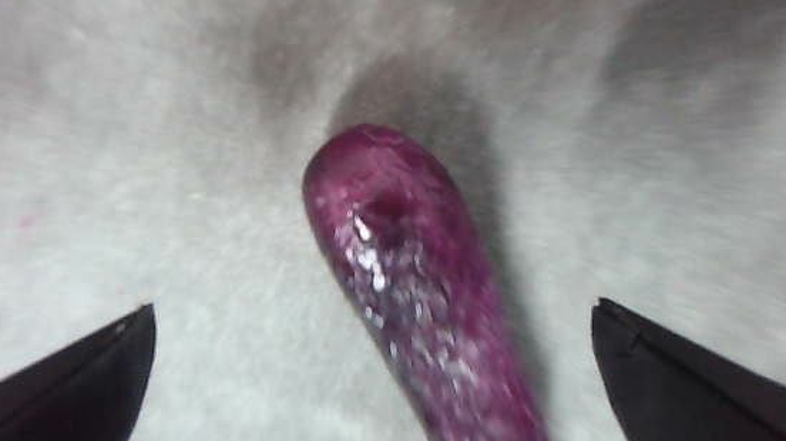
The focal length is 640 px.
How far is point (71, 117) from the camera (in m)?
0.176
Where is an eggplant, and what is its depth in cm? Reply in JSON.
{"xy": [416, 306], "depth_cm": 16.2}
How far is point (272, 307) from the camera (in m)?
0.195
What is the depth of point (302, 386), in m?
0.201
